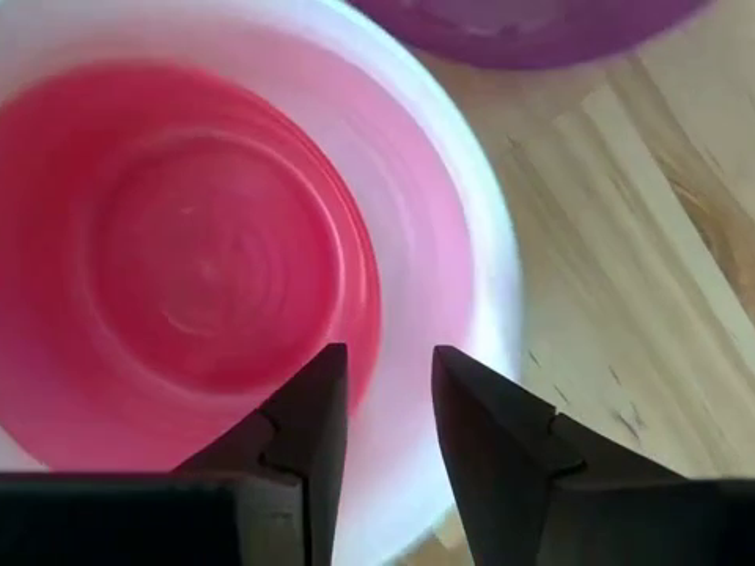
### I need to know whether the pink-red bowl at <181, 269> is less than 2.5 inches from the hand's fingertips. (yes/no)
No

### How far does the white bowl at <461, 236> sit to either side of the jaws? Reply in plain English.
Roughly 0.8 inches to the right for the white bowl at <461, 236>.

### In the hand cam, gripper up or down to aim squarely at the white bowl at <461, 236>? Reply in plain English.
Move the hand up.

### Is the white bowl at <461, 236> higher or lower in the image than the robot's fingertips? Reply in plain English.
The white bowl at <461, 236> is higher in the image.

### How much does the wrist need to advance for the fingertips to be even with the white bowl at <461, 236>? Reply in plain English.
1.4 inches forward.

